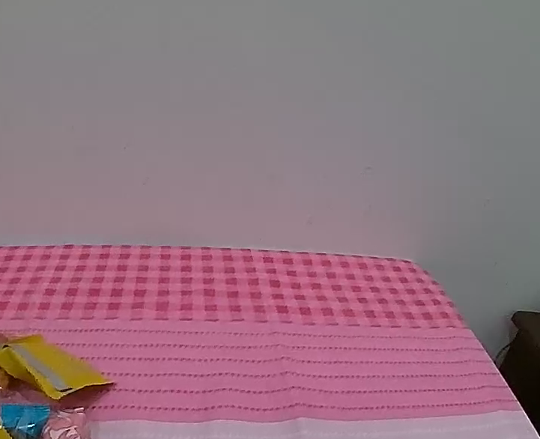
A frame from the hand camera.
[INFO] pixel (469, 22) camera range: 524 millimeters
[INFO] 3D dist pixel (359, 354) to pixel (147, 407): 215 millimeters
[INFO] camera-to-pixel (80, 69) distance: 488 millimeters
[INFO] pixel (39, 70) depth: 477 millimeters
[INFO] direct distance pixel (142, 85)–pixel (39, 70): 126 millimeters
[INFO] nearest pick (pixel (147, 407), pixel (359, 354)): pixel (147, 407)
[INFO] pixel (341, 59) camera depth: 530 millimeters
